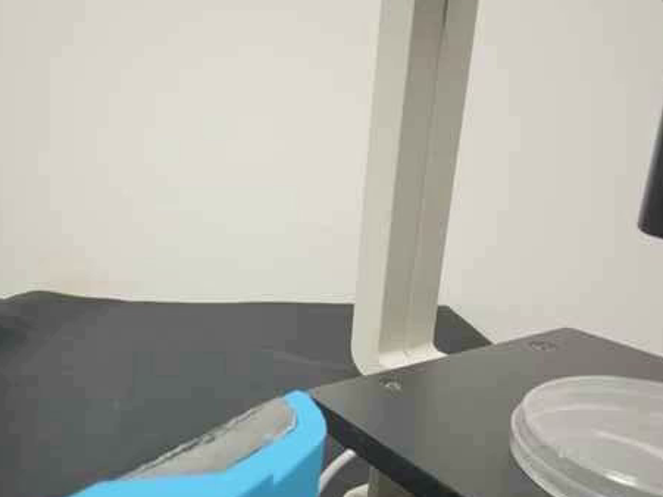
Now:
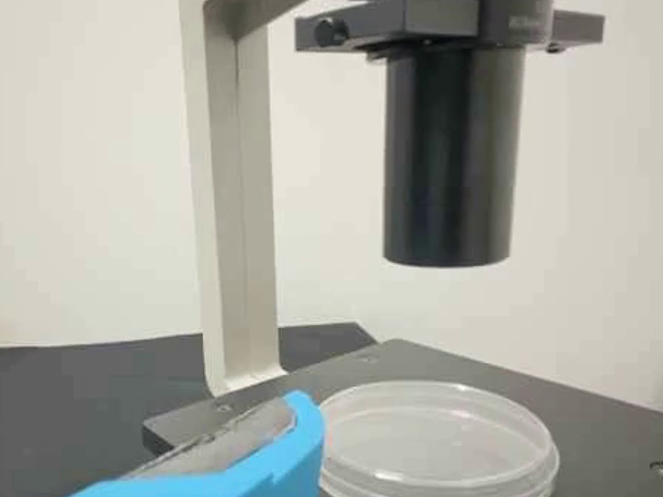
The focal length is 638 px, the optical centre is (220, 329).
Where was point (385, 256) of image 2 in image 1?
[641, 225]
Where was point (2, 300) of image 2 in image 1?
[91, 251]
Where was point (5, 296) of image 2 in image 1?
[95, 247]
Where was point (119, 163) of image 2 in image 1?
[224, 119]
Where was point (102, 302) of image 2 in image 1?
[190, 261]
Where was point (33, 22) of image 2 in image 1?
out of view
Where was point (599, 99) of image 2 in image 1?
out of view
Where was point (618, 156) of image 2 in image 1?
out of view
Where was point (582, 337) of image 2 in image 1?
out of view
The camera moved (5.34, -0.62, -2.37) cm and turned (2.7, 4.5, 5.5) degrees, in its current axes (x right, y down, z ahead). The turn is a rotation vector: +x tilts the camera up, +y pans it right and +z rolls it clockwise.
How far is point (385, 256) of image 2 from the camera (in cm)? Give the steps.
Same point in image 1: (641, 225)
Lens distortion: small
Corrected for the turn = (641, 225) rotated by (-2.7, -4.5, -5.5) degrees = (560, 224)
Shift in x = 560 - 385 = 175 px
Pixels from centre = 560 - 220 = 340 px
Depth = (focal length * move right - pixels from centre * move ahead) / shift = (638 * 5.34 - 340 * (-2.37)) / 175 = (3406.92 - (-805.8)) / 175 = 4212.72 / 175 = 24.1 cm
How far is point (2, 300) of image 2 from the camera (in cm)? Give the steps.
Same point in image 1: (91, 251)
Lens distortion: small
Corrected for the turn = (91, 251) rotated by (-2.7, -4.5, -5.5) degrees = (33, 295)
Shift in x = 33 - 2 = 31 px
Pixels from centre = 33 - 220 = -187 px
Depth = (focal length * move right - pixels from centre * move ahead) / shift = (638 * 5.34 - (-187) * (-2.37)) / 31 = (3406.92 - 443.19) / 31 = 2963.73 / 31 = 95.6 cm
